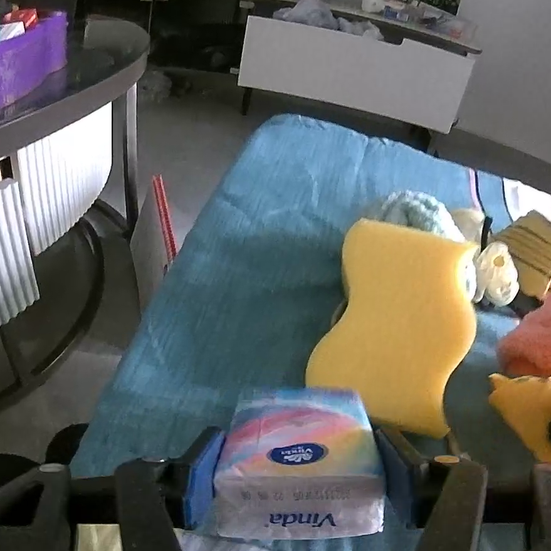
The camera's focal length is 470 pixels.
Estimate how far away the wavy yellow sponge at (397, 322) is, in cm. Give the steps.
Physical size ≈ 6.2 cm
Endpoints: (343, 308), (473, 343)
Size in pixels = sqrt((473 - 343)^2 + (343 - 308)^2) = 135 px
Distance from the camera = focal length * physical size / size in pixels = 470 * 6.2 / 135 = 21.6 cm
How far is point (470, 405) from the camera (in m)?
0.242
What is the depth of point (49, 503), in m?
0.077
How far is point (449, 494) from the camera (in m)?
0.084
